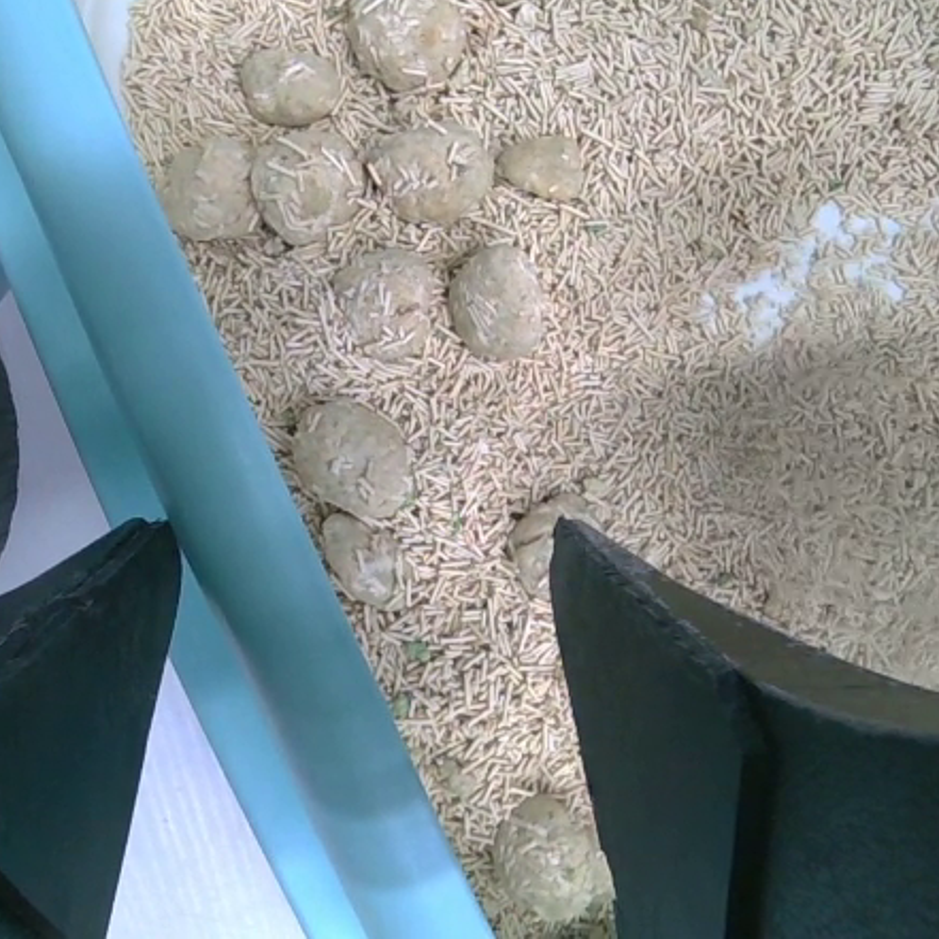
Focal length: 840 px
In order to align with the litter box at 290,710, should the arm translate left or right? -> That's left.
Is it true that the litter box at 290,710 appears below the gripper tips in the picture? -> Yes.
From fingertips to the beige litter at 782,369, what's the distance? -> 18.4 centimeters in a straight line.
